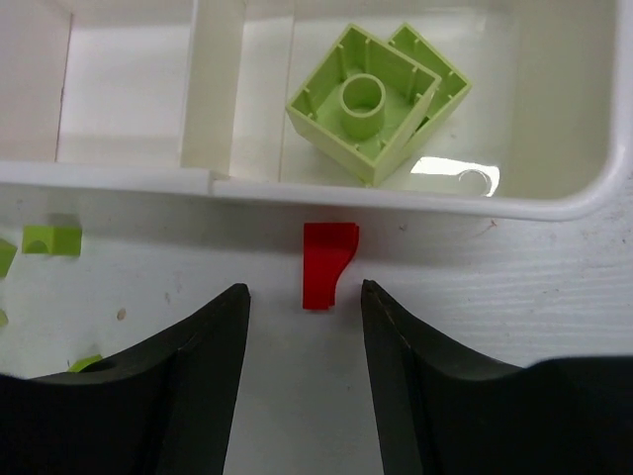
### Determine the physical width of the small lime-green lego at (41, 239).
Side to side, the width of the small lime-green lego at (41, 239) is about 12mm.

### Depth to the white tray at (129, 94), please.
The range from the camera to the white tray at (129, 94) is 174mm.

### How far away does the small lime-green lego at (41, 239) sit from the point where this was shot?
The camera depth at the small lime-green lego at (41, 239) is 166mm.

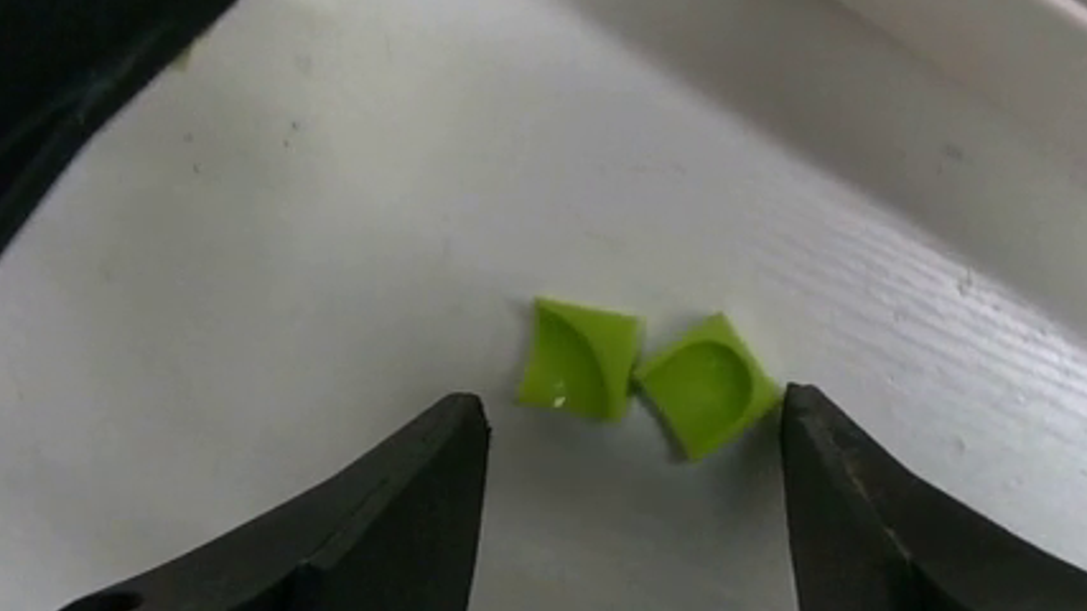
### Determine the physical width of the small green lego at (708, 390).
Side to side, the width of the small green lego at (708, 390) is about 17mm.

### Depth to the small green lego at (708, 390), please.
The range from the camera to the small green lego at (708, 390) is 153mm.

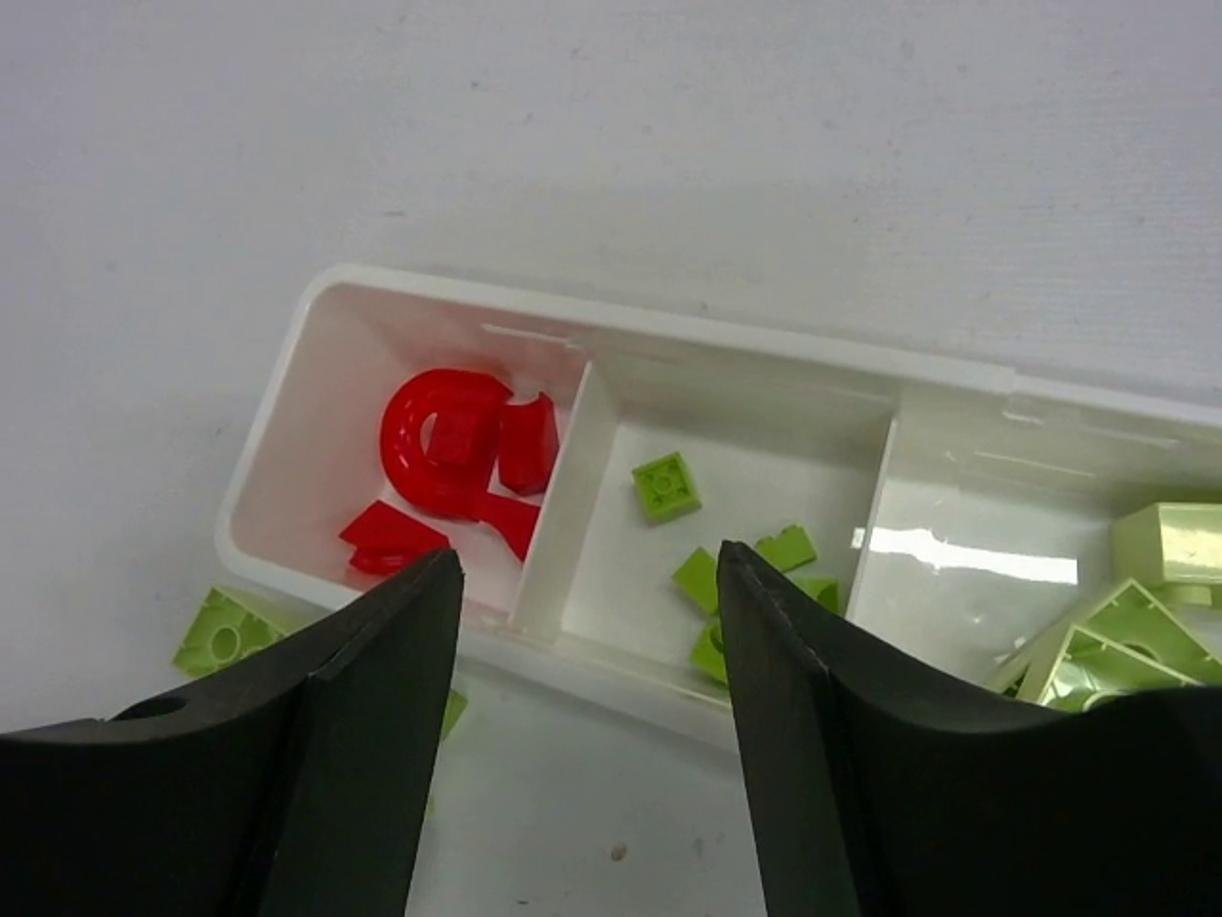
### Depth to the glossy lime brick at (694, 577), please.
The range from the camera to the glossy lime brick at (694, 577) is 218mm.

